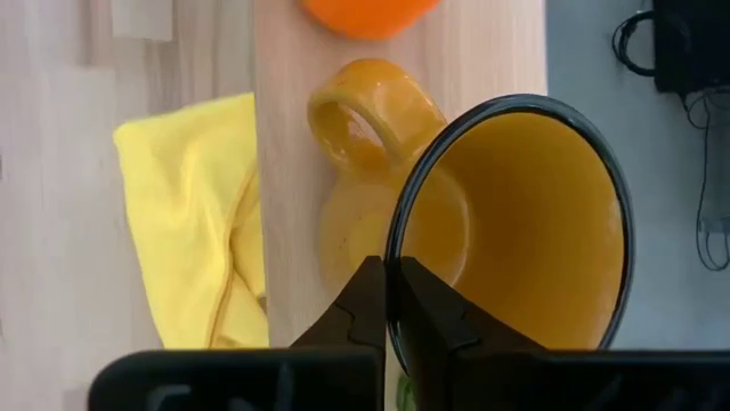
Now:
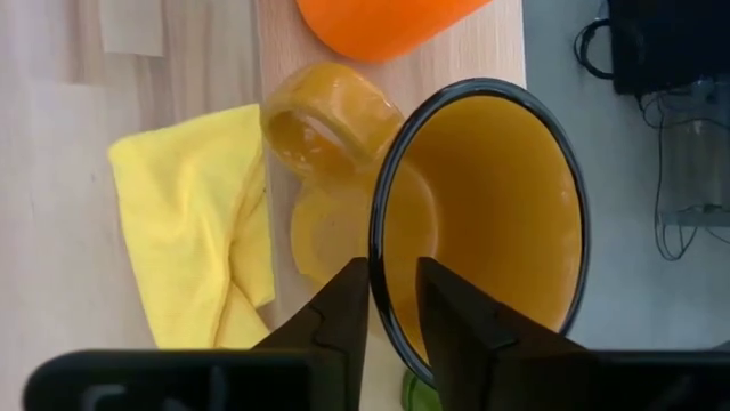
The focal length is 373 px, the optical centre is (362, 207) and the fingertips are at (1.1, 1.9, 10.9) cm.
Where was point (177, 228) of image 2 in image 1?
[180, 214]
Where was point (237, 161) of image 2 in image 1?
[241, 148]
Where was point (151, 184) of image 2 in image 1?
[155, 168]
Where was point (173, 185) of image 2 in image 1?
[177, 170]
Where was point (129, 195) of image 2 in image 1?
[134, 179]
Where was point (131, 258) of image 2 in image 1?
[136, 245]
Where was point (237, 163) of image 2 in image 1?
[241, 150]
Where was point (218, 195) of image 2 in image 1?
[221, 182]
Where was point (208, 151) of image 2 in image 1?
[211, 137]
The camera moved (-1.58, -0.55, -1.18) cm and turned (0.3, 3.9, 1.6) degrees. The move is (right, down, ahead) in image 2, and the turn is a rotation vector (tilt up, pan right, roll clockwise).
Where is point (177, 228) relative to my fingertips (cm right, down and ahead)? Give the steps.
In image 1: (180, 214)
Lens distortion: small
Corrected for the turn = (180, 214) rotated by (-0.3, -3.9, -1.6) degrees = (148, 222)
Disparity in x = 148 - 177 = -29 px
Pixels from centre = 148 - 362 = -214 px
Depth = (focal length * move right - pixels from centre * move ahead) / disparity = (373 * (-1.58) - (-214) * (-1.18)) / (-29) = (-589.34 - 252.52) / (-29) = -841.86 / (-29) = 29.0 cm
Right of the camera = (x - centre x) * depth / focal length = (177 - 362) * 29.0 / 373 = -14.4 cm
Down from the camera = (y - centre y) * depth / focal length = (228 - 207) * 29.0 / 373 = 1.6 cm
From the fingertips = (right, down, depth) - fingertips = (-14.4, 1.6, 29.0) - (1.1, 1.9, 10.9) = (-15.5, -0.3, 18.1) cm
Between the fingers? no
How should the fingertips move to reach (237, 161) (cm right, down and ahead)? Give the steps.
In image 1: (241, 148)
Lens distortion: small
Corrected for the turn = (241, 148) rotated by (-0.3, -3.9, -1.6) degrees = (211, 152)
Disparity in x = 211 - 237 = -26 px
Pixels from centre = 211 - 362 = -151 px
Depth = (focal length * move right - pixels from centre * move ahead) / disparity = (373 * (-1.58) - (-151) * (-1.18)) / (-26) = (-589.34 - 178.18) / (-26) = -767.52 / (-26) = 29.5 cm
Right of the camera = (x - centre x) * depth / focal length = (237 - 362) * 29.5 / 373 = -9.9 cm
Down from the camera = (y - centre y) * depth / focal length = (161 - 207) * 29.5 / 373 = -3.6 cm
From the fingertips = (right, down, depth) - fingertips = (-9.9, -3.6, 29.5) - (1.1, 1.9, 10.9) = (-11.0, -5.5, 18.6) cm
Between the fingers? no
